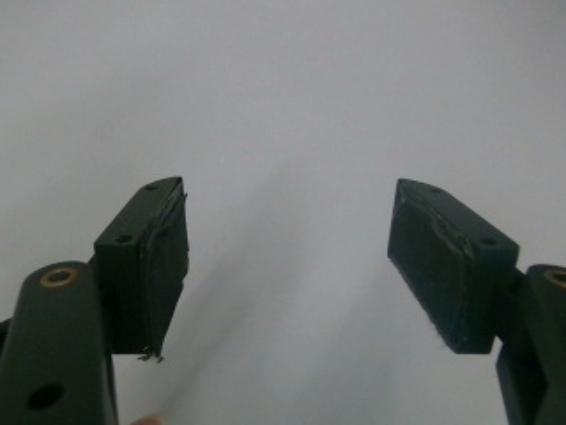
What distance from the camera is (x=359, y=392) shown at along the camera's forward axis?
0.143 metres

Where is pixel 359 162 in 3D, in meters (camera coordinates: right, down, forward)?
(0.035, -0.023, 0.176)

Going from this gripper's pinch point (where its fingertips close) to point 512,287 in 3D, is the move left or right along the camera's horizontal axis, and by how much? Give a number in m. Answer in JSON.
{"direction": "right", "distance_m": 0.046}

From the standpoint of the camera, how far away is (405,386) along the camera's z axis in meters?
0.147

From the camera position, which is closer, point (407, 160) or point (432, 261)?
point (432, 261)

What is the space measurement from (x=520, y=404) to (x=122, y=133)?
156 millimetres

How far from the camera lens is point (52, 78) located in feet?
0.527

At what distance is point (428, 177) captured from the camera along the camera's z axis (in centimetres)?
18.0

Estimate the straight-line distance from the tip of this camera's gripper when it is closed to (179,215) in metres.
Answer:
0.029

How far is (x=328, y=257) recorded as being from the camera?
15.8cm

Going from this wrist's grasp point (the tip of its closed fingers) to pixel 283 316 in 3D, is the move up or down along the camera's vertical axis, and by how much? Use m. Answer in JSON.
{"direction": "down", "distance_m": 0.044}

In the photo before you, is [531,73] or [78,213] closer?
[78,213]

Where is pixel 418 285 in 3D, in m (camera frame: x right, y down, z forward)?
(0.034, 0.019, 0.099)

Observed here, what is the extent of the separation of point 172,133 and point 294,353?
0.336 feet

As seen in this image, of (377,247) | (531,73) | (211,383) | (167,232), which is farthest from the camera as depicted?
(531,73)

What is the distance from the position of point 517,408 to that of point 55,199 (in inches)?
6.10

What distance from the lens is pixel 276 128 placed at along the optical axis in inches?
6.82

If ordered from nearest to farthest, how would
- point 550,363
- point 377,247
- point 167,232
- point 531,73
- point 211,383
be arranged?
point 550,363 → point 167,232 → point 211,383 → point 377,247 → point 531,73

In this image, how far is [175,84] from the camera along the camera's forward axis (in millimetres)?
171

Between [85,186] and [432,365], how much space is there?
6.03 inches

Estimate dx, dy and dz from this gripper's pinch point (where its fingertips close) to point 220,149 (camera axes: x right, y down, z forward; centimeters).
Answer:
(-2.7, -2.2, 5.7)

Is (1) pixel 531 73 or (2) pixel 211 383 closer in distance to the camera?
(2) pixel 211 383

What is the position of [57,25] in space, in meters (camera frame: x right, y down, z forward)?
(-0.103, -0.085, 0.170)

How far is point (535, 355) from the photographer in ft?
0.221

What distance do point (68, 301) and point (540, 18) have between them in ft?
0.922

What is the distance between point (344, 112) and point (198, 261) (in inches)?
3.81

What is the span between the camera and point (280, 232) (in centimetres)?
15.8
